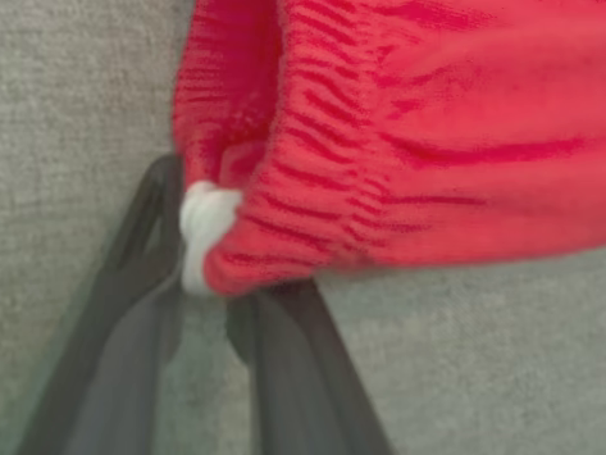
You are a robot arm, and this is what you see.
(1) What's the z-distance of pixel (108, 164) from the camera? Roughly is fine.
Solution: Roughly 4 inches
(2) What's the depth of pixel (74, 208) in this frame? Roughly is fine.
Solution: Roughly 4 inches
(3) what is distance of pixel (213, 21) to the camera
Roughly is fine.
Solution: Roughly 4 inches
(4) ok so pixel (55, 133) and pixel (473, 304), which one is further away from the camera in this shot
Solution: Pixel (473, 304)
